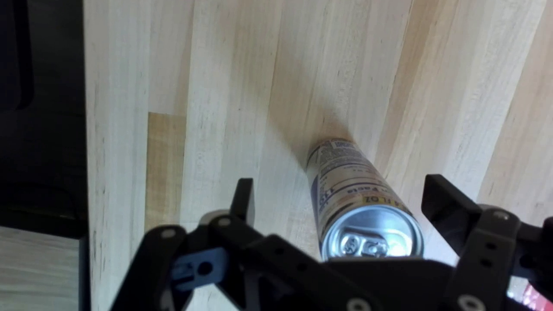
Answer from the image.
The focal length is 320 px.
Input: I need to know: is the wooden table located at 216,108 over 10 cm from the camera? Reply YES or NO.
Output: YES
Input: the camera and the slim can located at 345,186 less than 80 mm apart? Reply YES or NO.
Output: NO
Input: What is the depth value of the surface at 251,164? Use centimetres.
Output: 28.9 cm
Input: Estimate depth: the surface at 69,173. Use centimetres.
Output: 112.2 cm
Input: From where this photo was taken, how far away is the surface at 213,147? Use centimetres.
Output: 28.5 cm
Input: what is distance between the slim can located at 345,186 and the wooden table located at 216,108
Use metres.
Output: 0.142 m
